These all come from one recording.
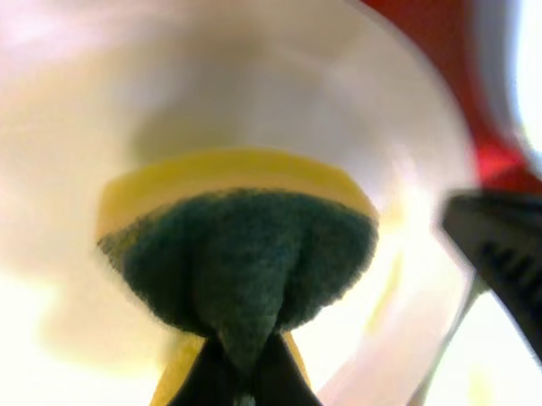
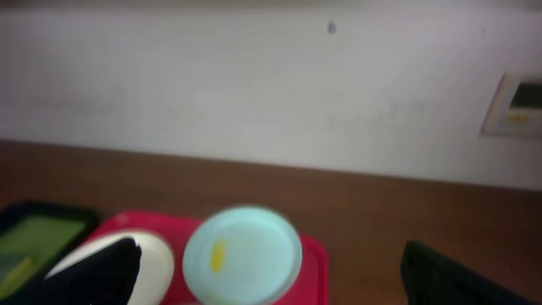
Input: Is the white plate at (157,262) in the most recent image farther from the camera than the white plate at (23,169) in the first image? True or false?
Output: True.
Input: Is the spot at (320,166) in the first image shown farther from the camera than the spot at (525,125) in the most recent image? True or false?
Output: False.
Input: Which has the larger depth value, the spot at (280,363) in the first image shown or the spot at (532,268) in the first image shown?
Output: The spot at (532,268) in the first image shown.
